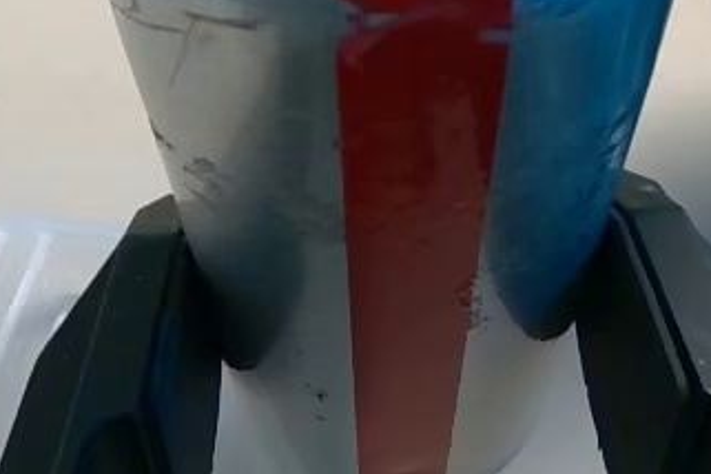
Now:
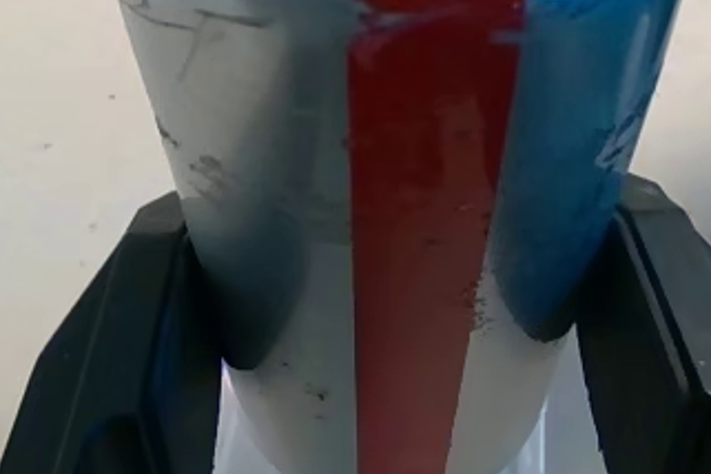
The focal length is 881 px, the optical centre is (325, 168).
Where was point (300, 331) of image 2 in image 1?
on the gripper
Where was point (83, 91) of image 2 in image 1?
out of view
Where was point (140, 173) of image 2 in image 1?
[7, 192]
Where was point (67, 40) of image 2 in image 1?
out of view
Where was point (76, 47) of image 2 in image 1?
out of view
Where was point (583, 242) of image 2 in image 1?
on the gripper
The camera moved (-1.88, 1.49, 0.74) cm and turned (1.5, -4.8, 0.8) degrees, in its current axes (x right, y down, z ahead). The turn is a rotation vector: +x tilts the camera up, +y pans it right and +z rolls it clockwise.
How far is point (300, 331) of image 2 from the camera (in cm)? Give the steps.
Match in image 1: it moves with the camera, so can't triangulate
Estimated depth ~ 11.0 cm
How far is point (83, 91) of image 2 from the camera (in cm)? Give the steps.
Match in image 1: out of view, so can't triangulate
Estimated depth ~ 31.2 cm
